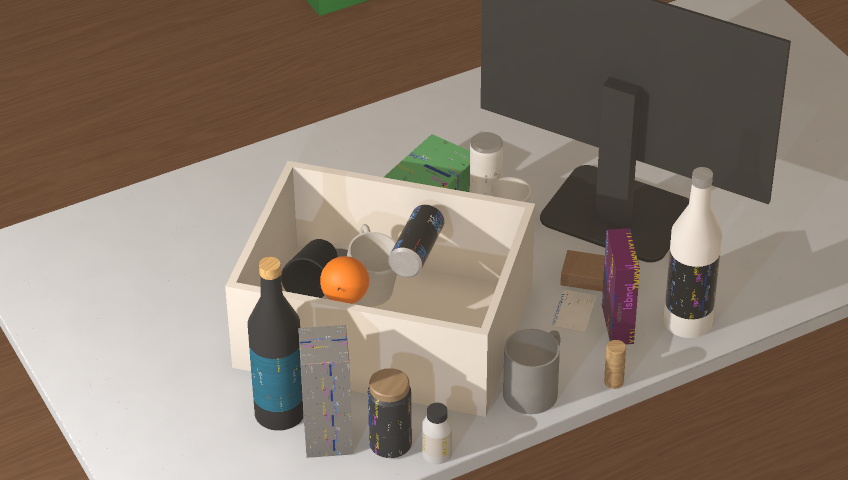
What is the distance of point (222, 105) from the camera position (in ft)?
17.507

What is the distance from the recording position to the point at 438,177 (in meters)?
3.713

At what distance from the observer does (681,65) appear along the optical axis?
136.65 inches

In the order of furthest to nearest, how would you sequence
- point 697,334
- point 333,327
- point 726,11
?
point 726,11
point 697,334
point 333,327

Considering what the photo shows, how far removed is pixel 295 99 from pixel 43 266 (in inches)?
69.66

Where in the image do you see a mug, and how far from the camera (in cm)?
[531, 370], 333.8 cm

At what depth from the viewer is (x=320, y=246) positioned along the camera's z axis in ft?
11.479

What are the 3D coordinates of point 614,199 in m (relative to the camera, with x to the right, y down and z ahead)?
(0.308, -0.065, 3.674)

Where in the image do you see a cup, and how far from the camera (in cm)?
(308, 268), 353.8 cm

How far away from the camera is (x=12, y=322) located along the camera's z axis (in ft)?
11.659

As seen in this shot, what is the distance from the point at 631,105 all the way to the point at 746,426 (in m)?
1.222

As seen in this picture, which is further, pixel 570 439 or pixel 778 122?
pixel 570 439

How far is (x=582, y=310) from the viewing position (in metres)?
3.565

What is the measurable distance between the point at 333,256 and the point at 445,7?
2.206 m

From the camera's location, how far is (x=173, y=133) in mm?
5260

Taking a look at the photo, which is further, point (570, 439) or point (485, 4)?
point (570, 439)

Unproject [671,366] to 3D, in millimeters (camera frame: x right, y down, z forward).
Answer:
(378, 193, 3473)

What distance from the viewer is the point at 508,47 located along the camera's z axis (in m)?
3.625

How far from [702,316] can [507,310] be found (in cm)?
31.2
